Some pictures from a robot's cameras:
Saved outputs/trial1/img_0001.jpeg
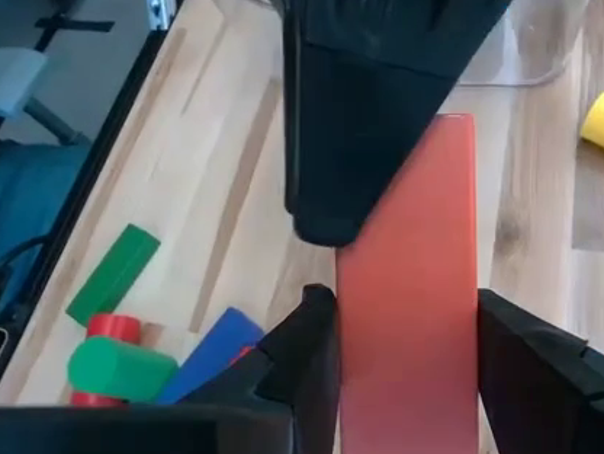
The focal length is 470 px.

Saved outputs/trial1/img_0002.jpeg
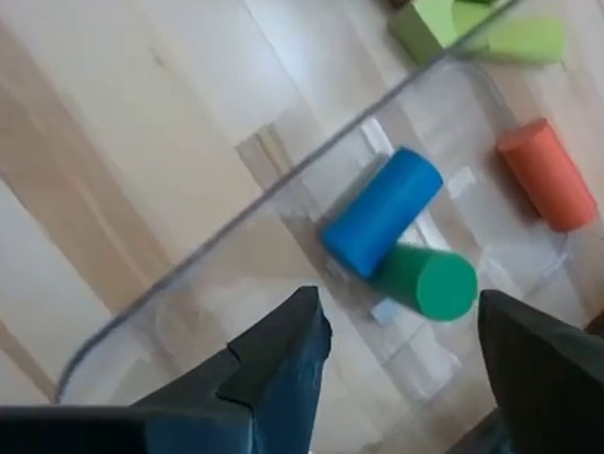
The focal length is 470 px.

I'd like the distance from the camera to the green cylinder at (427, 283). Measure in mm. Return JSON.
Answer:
{"answer_mm": 191}
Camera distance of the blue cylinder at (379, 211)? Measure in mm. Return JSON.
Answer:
{"answer_mm": 222}
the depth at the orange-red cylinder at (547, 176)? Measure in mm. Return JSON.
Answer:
{"answer_mm": 242}
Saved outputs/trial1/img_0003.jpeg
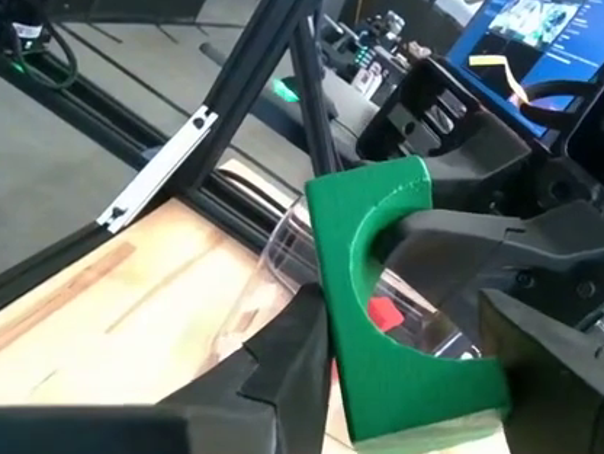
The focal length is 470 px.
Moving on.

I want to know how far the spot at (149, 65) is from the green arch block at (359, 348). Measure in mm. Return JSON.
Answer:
{"answer_mm": 3149}
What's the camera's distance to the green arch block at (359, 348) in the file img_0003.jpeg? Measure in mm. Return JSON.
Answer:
{"answer_mm": 91}
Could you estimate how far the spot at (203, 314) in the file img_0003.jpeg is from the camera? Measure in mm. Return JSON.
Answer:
{"answer_mm": 424}
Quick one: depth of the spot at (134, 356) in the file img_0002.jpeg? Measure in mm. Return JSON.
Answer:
{"answer_mm": 236}
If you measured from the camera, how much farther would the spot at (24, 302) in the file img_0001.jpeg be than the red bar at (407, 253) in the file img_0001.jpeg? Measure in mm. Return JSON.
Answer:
{"answer_mm": 285}
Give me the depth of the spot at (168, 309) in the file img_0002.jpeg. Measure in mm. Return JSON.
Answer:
{"answer_mm": 237}
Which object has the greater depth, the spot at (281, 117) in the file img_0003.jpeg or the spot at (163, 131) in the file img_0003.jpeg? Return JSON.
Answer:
{"answer": "spot at (281, 117) in the file img_0003.jpeg"}
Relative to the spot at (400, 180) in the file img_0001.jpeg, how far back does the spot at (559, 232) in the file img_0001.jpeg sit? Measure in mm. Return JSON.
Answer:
{"answer_mm": 171}
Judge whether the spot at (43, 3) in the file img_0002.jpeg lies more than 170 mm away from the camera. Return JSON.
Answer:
{"answer": true}
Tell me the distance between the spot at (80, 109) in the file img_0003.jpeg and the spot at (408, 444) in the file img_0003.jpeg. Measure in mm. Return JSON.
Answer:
{"answer_mm": 541}
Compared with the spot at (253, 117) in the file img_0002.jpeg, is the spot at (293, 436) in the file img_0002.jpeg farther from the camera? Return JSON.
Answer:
{"answer": false}
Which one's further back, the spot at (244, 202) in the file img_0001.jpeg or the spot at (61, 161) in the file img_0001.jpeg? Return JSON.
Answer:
{"answer": "spot at (61, 161) in the file img_0001.jpeg"}
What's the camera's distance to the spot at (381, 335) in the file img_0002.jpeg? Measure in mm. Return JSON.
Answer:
{"answer_mm": 261}
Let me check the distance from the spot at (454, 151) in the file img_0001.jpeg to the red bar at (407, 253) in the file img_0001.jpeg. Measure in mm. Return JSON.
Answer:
{"answer_mm": 22}
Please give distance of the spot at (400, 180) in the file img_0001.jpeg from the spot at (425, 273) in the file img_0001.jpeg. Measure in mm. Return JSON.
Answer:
{"answer_mm": 19}
